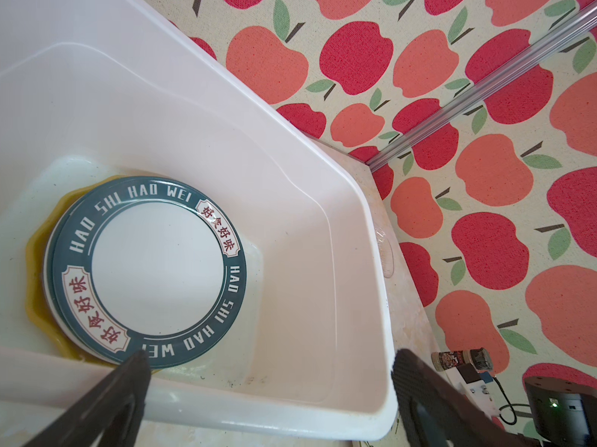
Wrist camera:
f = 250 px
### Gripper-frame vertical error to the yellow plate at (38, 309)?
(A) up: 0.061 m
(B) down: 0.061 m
(B) down: 0.061 m

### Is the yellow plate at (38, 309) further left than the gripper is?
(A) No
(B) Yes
(B) Yes

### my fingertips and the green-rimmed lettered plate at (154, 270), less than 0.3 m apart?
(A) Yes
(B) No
(A) Yes

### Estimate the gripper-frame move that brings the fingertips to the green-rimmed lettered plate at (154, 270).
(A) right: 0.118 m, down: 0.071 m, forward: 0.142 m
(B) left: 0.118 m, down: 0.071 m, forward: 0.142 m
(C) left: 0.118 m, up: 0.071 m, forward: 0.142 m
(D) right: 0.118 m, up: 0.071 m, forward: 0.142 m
(B) left: 0.118 m, down: 0.071 m, forward: 0.142 m

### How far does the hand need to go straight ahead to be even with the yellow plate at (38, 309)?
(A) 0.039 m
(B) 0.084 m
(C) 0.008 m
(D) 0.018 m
(B) 0.084 m

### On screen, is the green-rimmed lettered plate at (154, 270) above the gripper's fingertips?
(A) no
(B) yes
(B) yes

